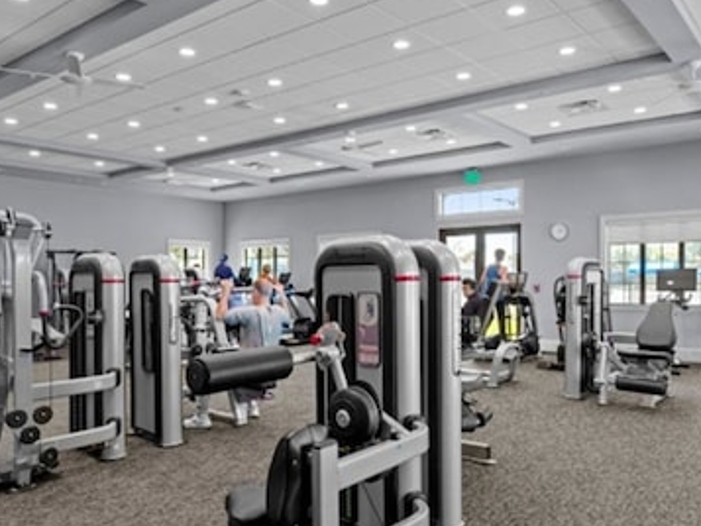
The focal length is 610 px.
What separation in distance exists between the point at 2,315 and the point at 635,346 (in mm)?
5928

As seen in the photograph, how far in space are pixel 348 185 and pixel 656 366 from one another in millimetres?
7895

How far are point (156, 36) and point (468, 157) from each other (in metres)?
6.03

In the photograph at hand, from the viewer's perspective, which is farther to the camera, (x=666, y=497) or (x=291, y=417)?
(x=291, y=417)

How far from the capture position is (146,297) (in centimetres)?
478

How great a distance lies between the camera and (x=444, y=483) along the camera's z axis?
2.90 m

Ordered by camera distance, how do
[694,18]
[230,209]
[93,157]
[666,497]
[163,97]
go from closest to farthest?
1. [666,497]
2. [694,18]
3. [163,97]
4. [93,157]
5. [230,209]

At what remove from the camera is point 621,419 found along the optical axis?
5.35 metres

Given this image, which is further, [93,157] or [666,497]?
[93,157]

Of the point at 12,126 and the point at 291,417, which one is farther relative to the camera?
the point at 12,126

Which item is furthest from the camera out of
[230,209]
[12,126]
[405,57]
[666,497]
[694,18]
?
[230,209]

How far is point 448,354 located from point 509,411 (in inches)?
126

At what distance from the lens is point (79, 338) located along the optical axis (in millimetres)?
4680

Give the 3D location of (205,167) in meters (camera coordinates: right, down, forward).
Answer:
(-2.62, -1.71, 11.34)

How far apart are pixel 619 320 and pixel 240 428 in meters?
6.99

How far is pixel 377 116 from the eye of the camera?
8360 mm

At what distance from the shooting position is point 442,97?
24.7 ft

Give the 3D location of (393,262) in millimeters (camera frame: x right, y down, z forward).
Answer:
(193, -1, 2697)

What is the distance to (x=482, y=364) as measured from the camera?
9136 millimetres

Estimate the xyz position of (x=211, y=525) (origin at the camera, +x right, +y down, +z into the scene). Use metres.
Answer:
(-0.72, 1.35, 3.12)

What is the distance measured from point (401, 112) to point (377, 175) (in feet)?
12.7

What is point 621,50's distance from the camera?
234 inches

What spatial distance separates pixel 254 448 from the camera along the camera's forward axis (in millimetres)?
4505
